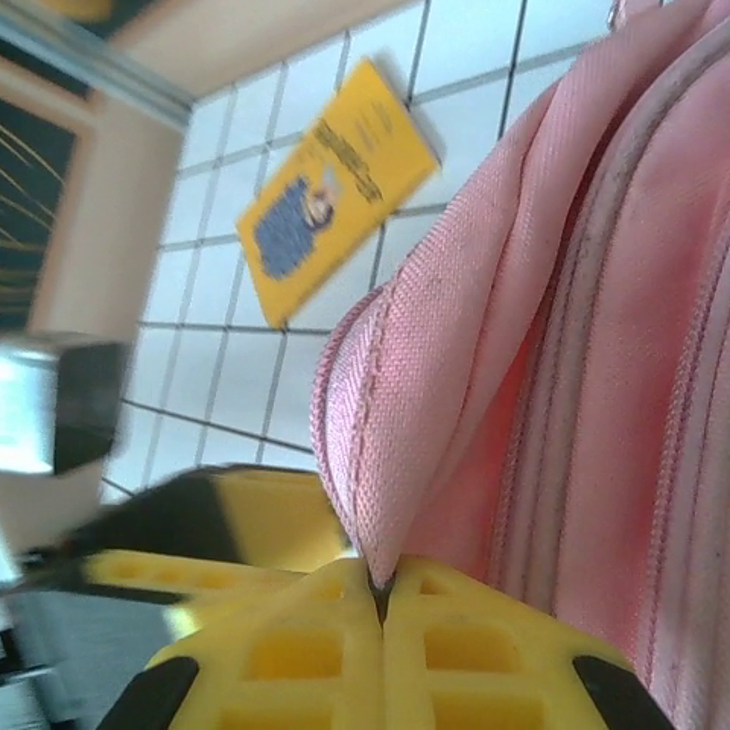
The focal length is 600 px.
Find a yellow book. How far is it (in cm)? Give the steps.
Position in the image: (332, 190)
Edges: (248, 266), (407, 106)
Size in the image = √((407 − 248)² + (266 − 106)²) = 226 px
Physical size ≈ 21.1 cm
Distance = focal length × physical size / size in the image = 600 × 21.1 / 226 = 56.0 cm
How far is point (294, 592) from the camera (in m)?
0.078
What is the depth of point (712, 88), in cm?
11.9
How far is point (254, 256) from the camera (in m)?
0.585
